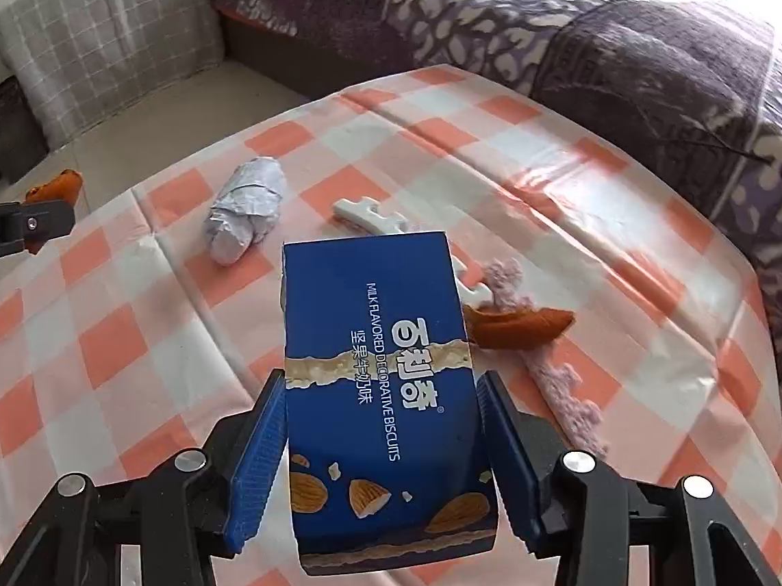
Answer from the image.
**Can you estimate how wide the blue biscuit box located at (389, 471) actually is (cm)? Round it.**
5

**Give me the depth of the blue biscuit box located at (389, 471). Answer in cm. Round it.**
10

